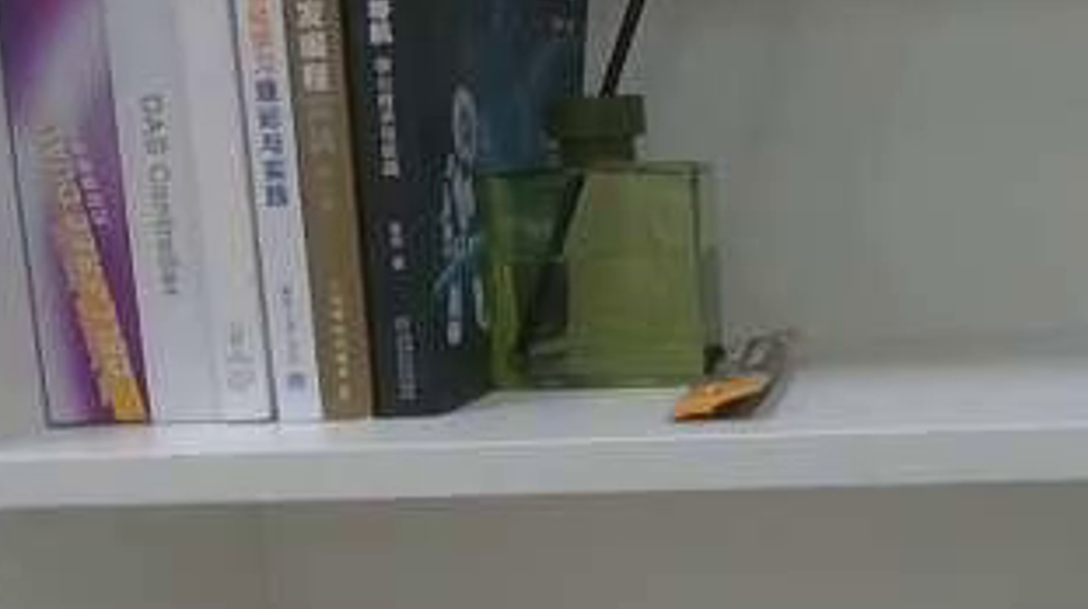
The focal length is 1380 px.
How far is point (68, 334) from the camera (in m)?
0.53
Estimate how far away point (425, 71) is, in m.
0.50
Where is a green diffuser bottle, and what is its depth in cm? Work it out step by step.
Location: (599, 239)
Edges: (490, 248), (710, 236)
Span in the image = sqrt((710 - 490)**2 + (248 - 236)**2) = 220 px
Real span ~ 9.0 cm
Distance from the camera = focal length * real span / span in the image = 1380 * 9.0 / 220 = 56.5 cm
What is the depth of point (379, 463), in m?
0.46
